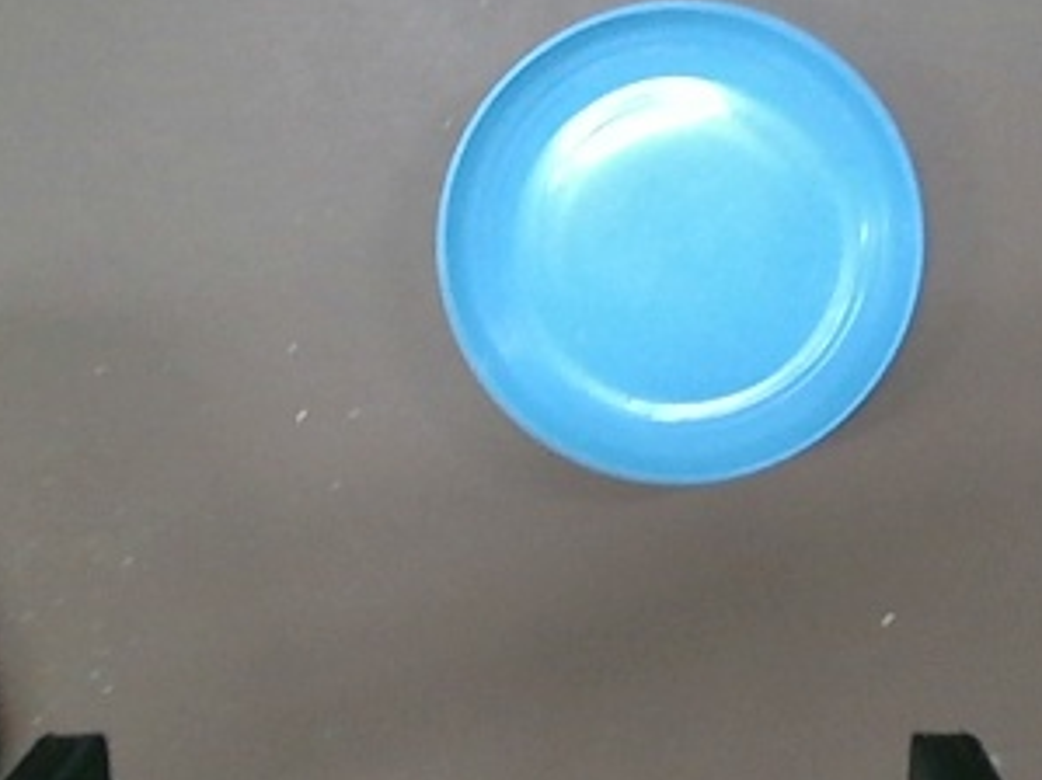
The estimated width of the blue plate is 7.8 inches.
